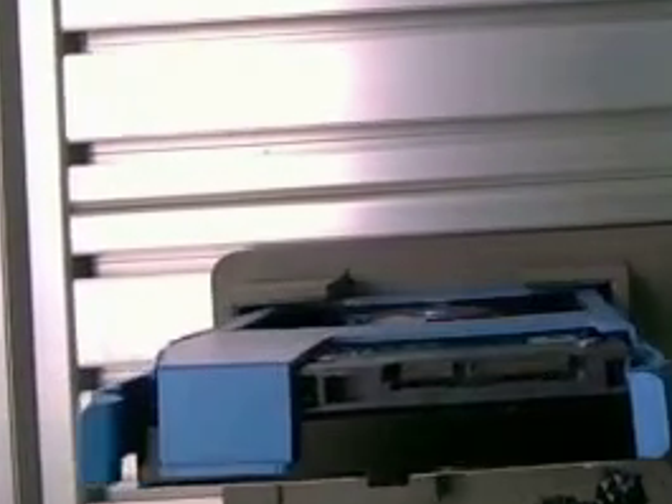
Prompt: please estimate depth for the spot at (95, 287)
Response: 14.8 in

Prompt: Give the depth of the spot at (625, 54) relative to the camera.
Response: 13.3 in

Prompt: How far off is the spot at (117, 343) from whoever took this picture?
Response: 14.8 in

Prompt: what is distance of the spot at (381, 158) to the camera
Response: 14.0 in

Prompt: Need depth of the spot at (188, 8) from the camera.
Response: 14.3 in

